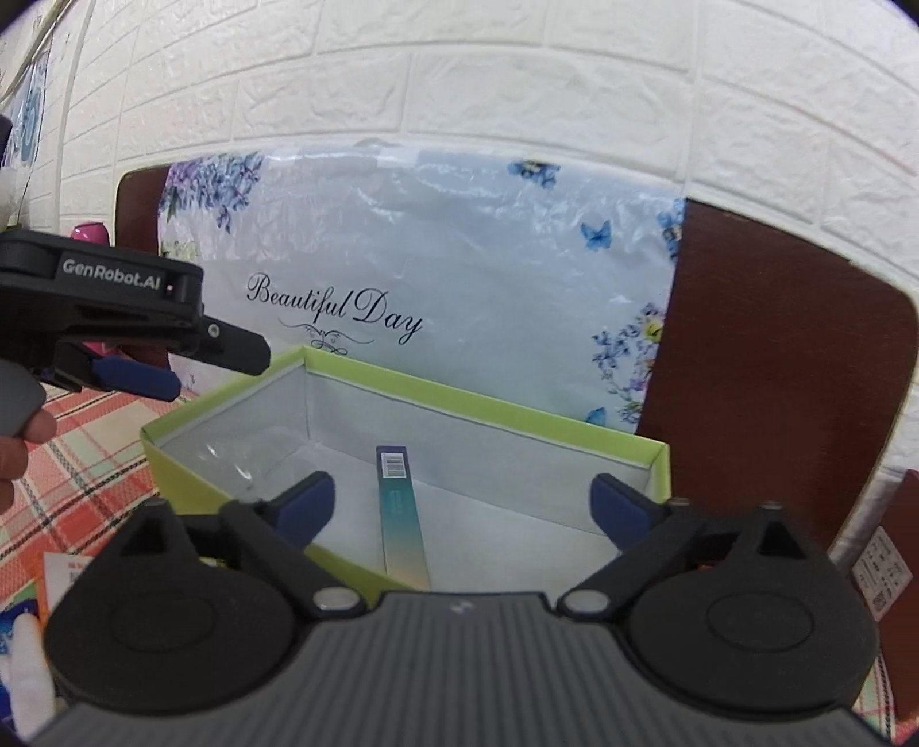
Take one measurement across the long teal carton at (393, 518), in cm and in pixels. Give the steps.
Physical span: about 2.2 cm
Edges: (380, 521), (417, 515)
Span in pixels = sqrt((417 - 380)^2 + (521 - 515)^2) = 37 px
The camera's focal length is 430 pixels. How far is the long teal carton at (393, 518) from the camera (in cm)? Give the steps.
Depth = focal length * physical span / span in pixels = 430 * 2.2 / 37 = 25.6 cm
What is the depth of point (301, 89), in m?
0.29
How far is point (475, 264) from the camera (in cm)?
26.4
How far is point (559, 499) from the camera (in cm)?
28.1
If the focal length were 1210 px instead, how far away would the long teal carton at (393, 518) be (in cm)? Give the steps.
Depth = focal length * physical span / span in pixels = 1210 * 2.2 / 37 = 71.9 cm
